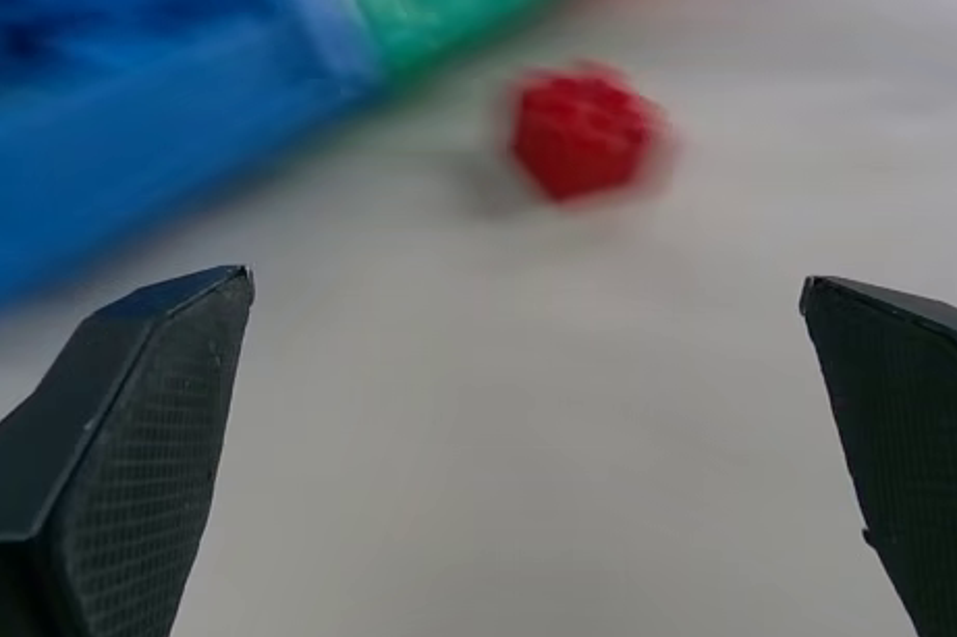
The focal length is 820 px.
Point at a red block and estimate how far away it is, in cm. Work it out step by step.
Location: (582, 131)
Edge pixels: (510, 143), (664, 121)
Apparent span = √((664 − 510)² + (143 − 121)²) = 156 px
Real span ≈ 4.0 cm
Depth = focal length × real span ÷ apparent span = 820 × 4.0 ÷ 156 = 21.0 cm
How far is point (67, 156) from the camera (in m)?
0.142
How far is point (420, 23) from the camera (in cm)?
20.4
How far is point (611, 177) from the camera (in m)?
0.213
